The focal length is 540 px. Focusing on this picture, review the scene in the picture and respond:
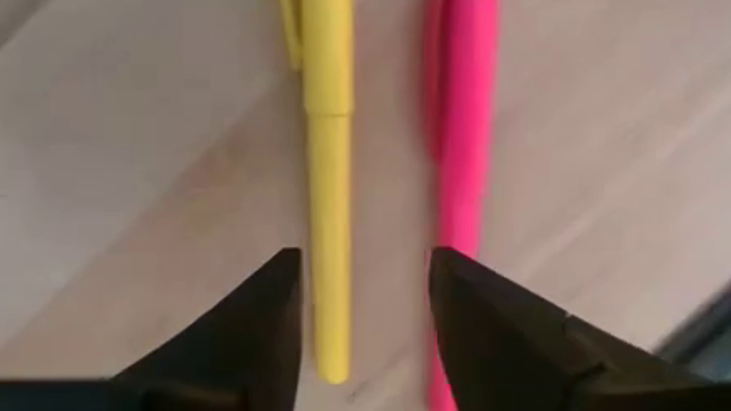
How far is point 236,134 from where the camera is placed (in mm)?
124

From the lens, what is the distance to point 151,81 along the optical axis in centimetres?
11.4

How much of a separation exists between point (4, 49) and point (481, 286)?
10.4 centimetres

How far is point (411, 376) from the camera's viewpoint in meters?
0.166

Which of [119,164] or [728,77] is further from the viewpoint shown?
[728,77]

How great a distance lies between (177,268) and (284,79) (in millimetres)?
54

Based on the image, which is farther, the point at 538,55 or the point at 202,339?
the point at 538,55

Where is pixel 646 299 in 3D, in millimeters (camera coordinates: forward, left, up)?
(181, -90, -30)

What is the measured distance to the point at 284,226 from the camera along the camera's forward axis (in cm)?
13.6

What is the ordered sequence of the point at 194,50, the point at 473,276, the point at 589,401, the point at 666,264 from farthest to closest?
the point at 666,264
the point at 194,50
the point at 473,276
the point at 589,401

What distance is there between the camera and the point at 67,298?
0.417ft

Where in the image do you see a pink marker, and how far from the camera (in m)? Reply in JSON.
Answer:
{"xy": [466, 162], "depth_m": 0.135}

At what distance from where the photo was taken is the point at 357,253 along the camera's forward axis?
14.5 centimetres

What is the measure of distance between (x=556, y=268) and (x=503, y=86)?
60 mm

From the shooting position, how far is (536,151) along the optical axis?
0.149 meters

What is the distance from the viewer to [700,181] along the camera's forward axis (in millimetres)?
169

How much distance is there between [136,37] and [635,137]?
13.4cm

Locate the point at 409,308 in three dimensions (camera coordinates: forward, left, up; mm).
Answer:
(156, -12, -29)

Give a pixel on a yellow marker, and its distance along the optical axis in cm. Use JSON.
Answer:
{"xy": [321, 127], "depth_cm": 12.2}
